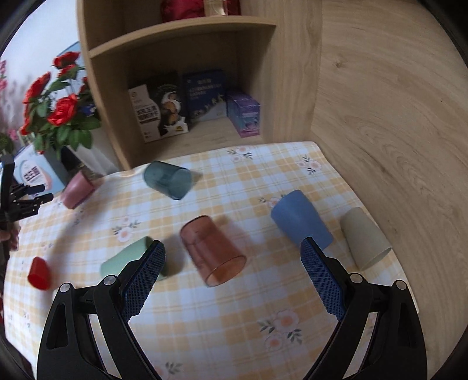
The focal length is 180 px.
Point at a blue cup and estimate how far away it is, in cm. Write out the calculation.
Position in the image: (296, 217)
Opposite edges: (287, 236), (317, 211)
Apparent span = √((317 - 287)² + (236 - 211)²) = 39 px
Actual span ≈ 6.2 cm
Distance from the camera = focal length · actual span / apparent span = 180 · 6.2 / 39 = 28.6 cm
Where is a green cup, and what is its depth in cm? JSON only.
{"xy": [132, 252], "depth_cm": 22.4}
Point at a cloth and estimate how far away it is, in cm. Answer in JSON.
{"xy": [265, 324], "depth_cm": 20.9}
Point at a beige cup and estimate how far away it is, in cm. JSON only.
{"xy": [369, 245], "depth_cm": 21.6}
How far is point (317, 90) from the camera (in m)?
0.395
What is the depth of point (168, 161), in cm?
46.8
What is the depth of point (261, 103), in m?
0.489
